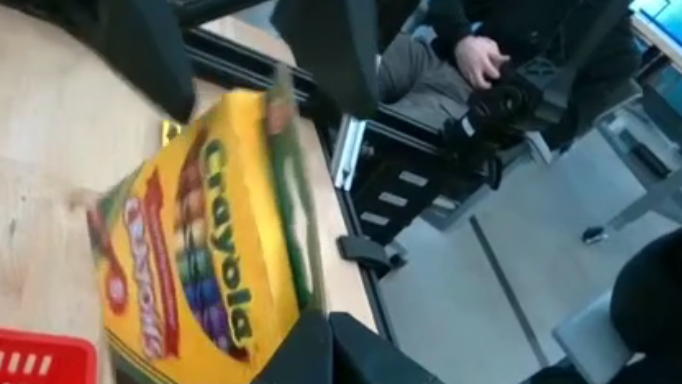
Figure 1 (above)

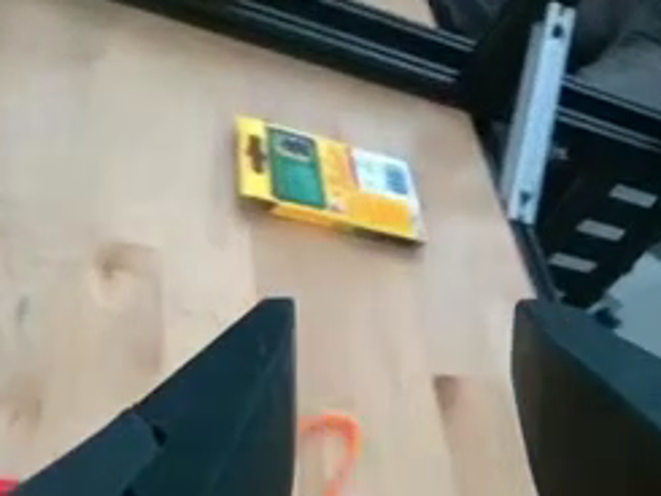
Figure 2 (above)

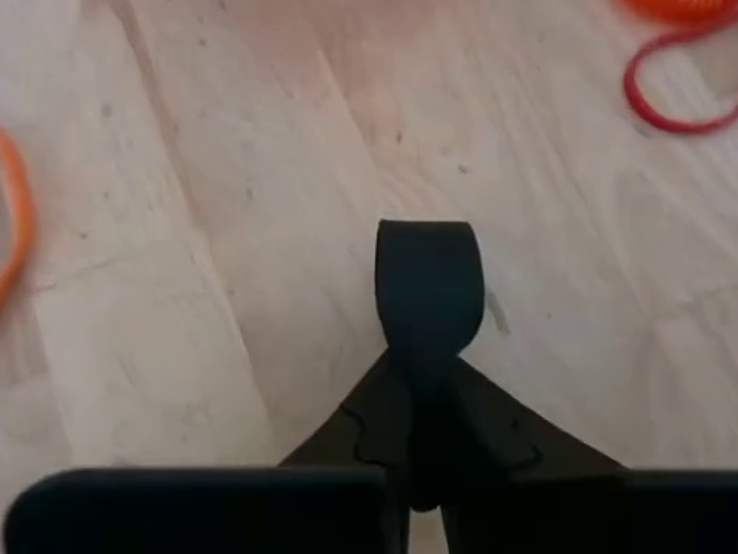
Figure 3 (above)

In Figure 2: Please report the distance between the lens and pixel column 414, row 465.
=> 40.4 cm from the camera.
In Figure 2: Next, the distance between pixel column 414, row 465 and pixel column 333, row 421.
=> About 4.2 cm apart.
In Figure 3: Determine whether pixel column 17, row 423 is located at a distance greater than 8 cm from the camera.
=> yes
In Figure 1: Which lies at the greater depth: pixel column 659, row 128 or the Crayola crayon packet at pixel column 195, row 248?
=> Farther: pixel column 659, row 128
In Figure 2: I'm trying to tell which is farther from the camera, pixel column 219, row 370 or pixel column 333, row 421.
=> Pixel column 333, row 421, I'd say.
